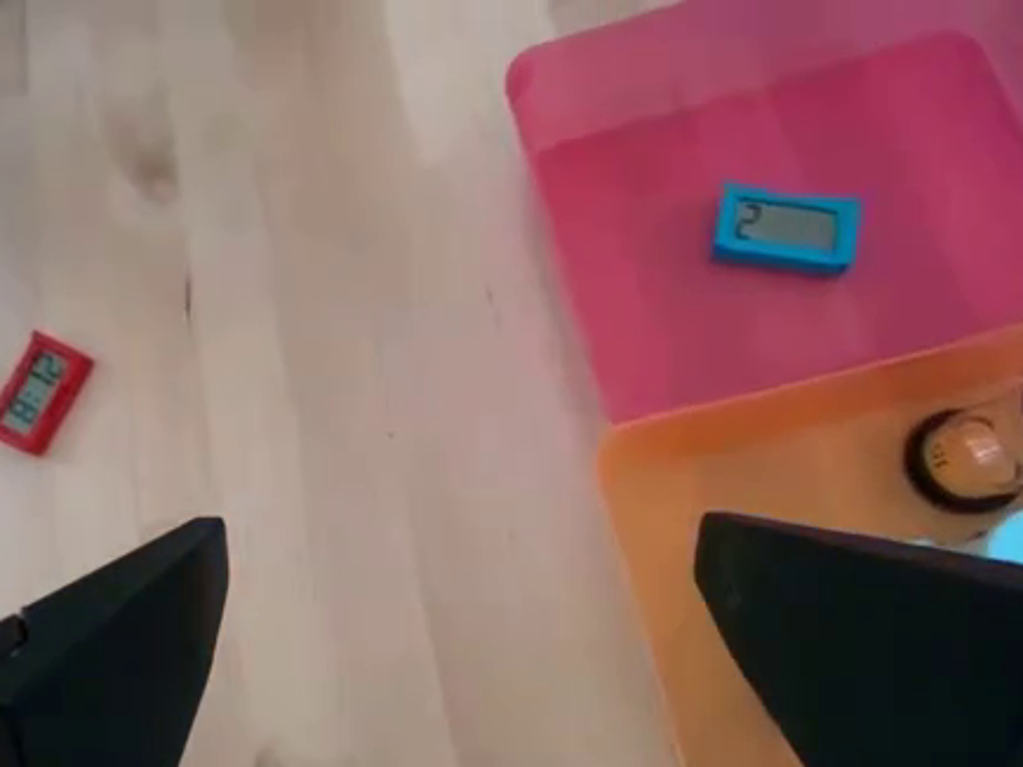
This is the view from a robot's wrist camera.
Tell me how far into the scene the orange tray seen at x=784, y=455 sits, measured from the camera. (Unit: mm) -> Around 352 mm
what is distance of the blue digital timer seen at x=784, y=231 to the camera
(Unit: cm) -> Around 36.7 cm
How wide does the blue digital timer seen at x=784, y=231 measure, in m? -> Around 0.036 m
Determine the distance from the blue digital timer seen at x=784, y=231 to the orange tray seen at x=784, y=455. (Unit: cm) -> Around 10.9 cm
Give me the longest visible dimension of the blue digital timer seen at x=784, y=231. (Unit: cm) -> Around 6.3 cm
